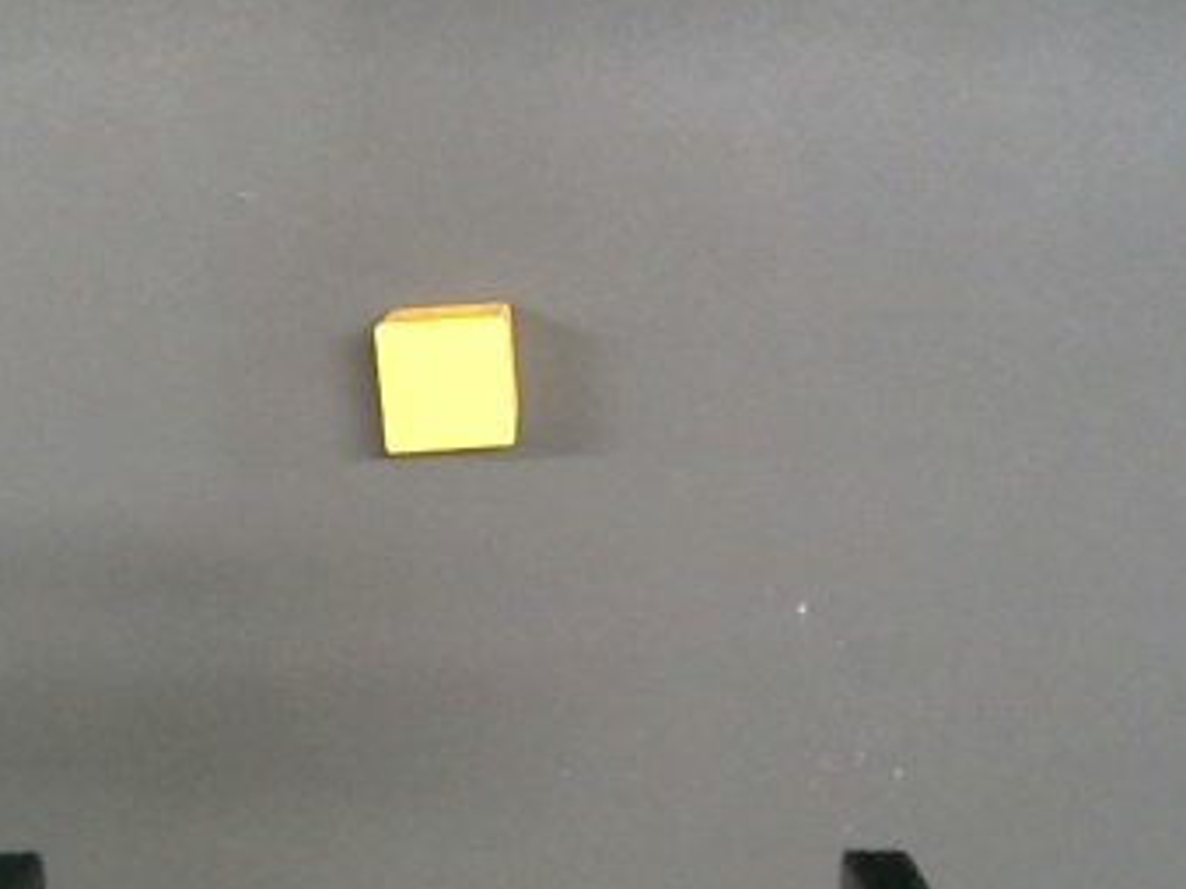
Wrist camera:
Would a 20 mm slot accommodate the block @ (446,355) widthwise?
Options: No | Yes
Answer: No
Compute the depth of the block @ (446,355) in camera coordinates.
Options: 253 mm | 515 mm
Answer: 515 mm
